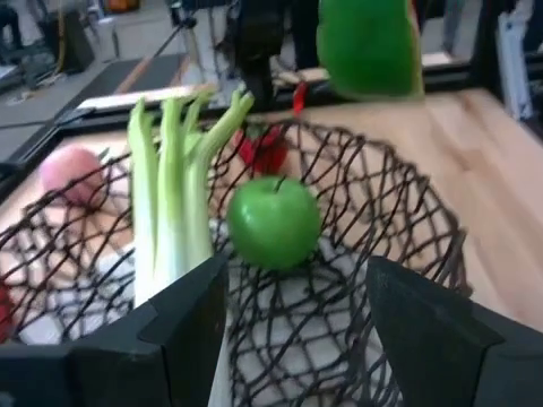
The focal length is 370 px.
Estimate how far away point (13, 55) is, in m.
3.45
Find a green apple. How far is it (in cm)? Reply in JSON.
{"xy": [274, 213], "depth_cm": 28.8}
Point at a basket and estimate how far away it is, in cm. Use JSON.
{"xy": [306, 355], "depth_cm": 26.6}
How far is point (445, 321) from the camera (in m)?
0.07
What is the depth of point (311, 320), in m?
0.29
